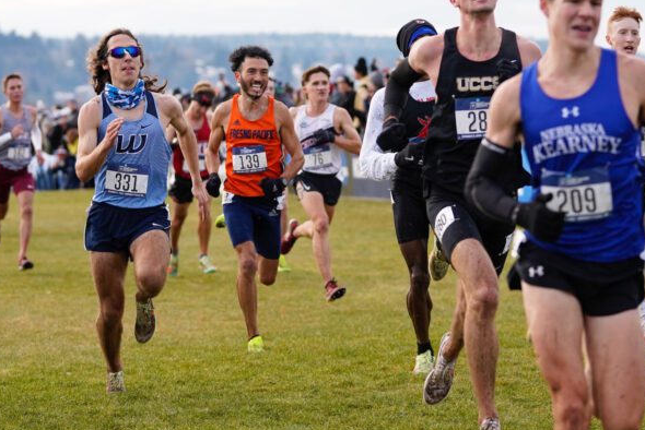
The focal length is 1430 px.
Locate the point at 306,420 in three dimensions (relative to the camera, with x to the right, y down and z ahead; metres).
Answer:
(-0.10, 1.25, 8.72)

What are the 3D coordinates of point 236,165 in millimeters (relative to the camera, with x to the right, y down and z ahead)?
(-700, -406, 11667)

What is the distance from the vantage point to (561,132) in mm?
5605

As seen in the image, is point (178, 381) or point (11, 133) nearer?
point (178, 381)

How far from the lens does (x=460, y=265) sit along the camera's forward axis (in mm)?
7590

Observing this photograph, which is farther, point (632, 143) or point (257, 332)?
point (257, 332)

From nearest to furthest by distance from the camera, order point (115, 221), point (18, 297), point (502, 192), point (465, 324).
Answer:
point (502, 192) → point (465, 324) → point (115, 221) → point (18, 297)

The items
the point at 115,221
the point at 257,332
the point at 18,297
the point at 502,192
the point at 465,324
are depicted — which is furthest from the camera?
the point at 18,297

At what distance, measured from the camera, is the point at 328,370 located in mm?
10476

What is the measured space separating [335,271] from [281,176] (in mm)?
6343

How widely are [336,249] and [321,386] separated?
1127 cm

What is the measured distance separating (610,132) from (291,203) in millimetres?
27429

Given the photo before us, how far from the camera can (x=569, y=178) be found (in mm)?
5654

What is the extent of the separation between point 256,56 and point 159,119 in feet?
7.36

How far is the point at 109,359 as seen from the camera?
9.64 meters

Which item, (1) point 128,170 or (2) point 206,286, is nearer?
(1) point 128,170

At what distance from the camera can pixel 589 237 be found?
5.67m

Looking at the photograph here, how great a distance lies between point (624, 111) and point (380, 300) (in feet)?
30.6

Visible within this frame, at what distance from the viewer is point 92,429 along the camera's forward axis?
858 cm

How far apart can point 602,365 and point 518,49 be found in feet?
8.98

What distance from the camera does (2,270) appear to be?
1875 centimetres

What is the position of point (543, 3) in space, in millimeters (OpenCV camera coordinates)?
(885, -846, 5735)

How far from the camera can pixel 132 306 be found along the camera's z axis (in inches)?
588
